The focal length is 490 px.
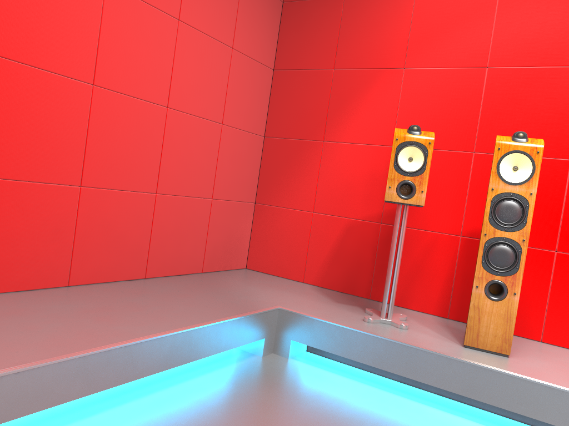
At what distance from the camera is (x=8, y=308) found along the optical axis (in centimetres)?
197

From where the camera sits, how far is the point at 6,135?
2084mm

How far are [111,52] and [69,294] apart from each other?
1202 mm

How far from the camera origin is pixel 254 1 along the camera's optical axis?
11.0ft

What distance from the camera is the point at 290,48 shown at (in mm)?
3582

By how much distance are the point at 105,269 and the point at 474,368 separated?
6.14ft

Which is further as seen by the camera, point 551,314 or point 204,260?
point 204,260

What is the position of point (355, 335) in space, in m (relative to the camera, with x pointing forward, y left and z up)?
(2.40, -0.34, -0.60)

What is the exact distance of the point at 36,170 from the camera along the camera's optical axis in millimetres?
2218

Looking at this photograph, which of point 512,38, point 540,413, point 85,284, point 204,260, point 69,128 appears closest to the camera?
point 540,413

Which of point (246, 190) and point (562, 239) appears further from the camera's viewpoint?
point (246, 190)

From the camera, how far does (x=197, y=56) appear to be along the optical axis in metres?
2.97

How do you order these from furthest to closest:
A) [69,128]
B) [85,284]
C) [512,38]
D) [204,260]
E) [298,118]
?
[298,118]
[204,260]
[512,38]
[85,284]
[69,128]

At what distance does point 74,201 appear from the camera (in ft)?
7.87

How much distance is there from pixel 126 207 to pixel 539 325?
7.67 feet

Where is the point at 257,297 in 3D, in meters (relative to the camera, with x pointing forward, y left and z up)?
(2.81, 0.15, -0.48)

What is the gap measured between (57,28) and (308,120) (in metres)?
1.75

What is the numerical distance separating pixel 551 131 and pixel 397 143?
89cm

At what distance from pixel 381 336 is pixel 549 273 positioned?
1069mm

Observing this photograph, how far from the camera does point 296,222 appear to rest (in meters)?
3.50

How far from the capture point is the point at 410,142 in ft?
8.30

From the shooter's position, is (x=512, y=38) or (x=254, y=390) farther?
(x=512, y=38)

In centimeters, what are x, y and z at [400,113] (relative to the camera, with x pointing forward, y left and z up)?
(313, -74, 63)
